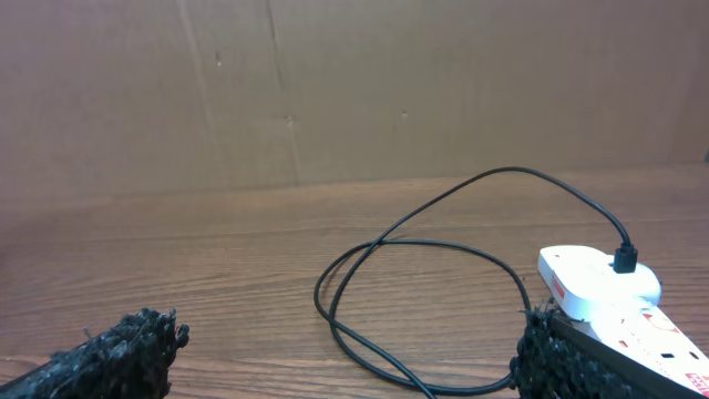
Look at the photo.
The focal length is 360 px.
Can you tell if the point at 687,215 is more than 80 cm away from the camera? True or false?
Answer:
false
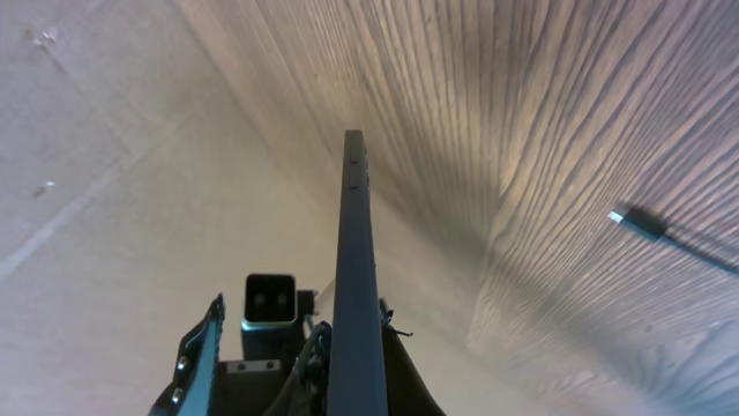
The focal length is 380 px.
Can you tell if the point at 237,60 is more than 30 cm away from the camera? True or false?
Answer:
true
